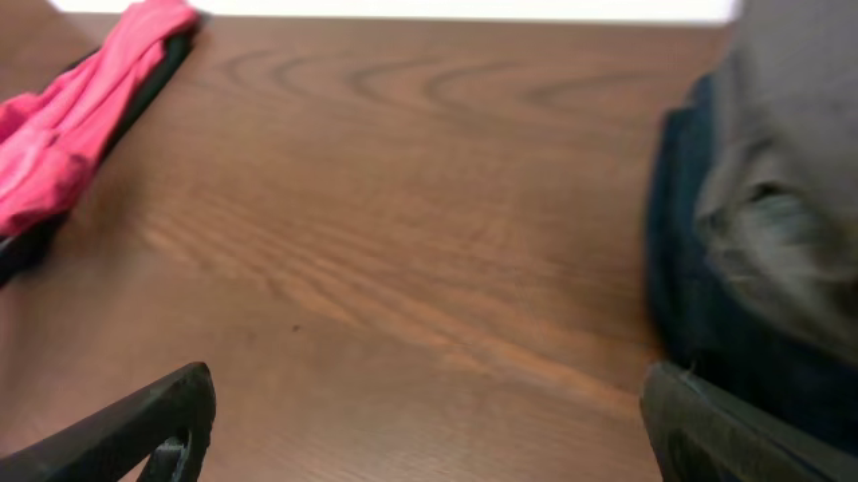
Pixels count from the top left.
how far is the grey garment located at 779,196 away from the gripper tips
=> About 17.1 centimeters.
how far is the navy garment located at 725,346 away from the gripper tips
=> About 19.9 centimeters.
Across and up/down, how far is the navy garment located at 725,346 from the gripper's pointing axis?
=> 15.3 centimeters right, then 7.0 centimeters down.
